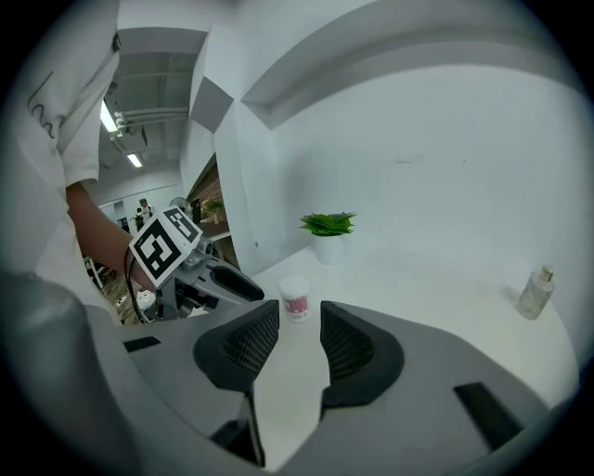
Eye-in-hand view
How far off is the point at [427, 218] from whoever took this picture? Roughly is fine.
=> around 13 inches
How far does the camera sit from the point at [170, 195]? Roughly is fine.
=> around 151 inches
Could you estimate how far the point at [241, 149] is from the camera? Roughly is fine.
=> around 23 inches
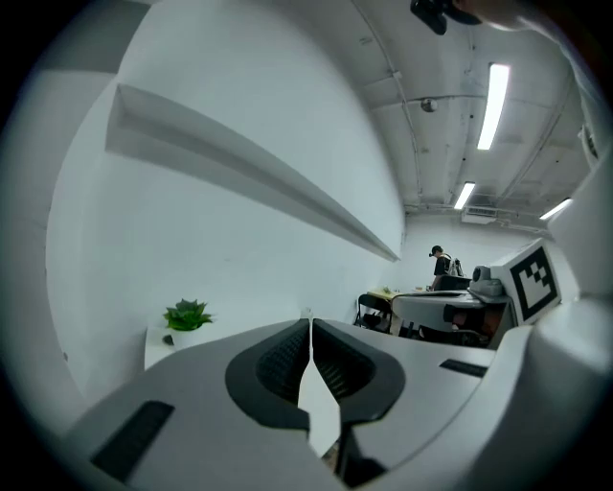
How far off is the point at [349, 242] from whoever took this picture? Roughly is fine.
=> around 57 inches
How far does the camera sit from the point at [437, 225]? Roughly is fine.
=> around 143 inches
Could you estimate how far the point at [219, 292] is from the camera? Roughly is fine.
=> around 22 inches
